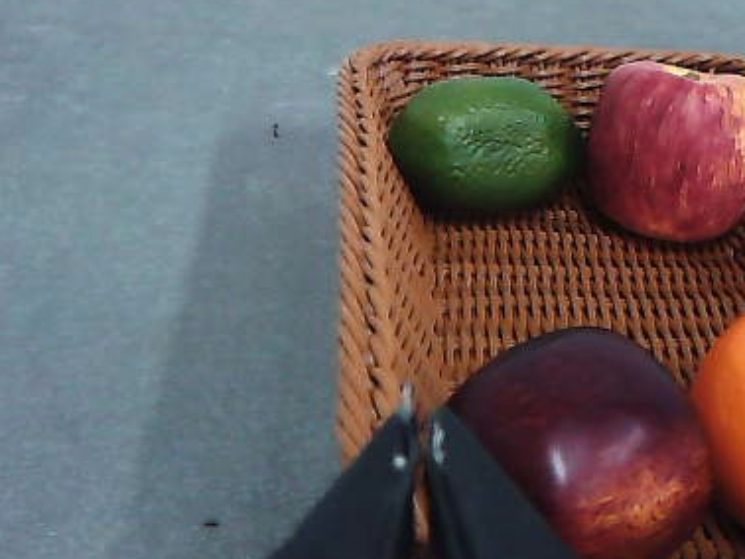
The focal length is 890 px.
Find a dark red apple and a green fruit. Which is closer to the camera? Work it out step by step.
Dark red apple: pixel (590, 426), depth ≈ 20.3 cm
Green fruit: pixel (479, 144), depth ≈ 35.3 cm
Compare the depths: 20.3 < 35.3
Closer: dark red apple
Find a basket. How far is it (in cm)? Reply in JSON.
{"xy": [440, 292], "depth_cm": 33.6}
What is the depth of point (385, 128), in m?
0.383
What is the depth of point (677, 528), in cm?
20.7
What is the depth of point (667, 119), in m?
0.339
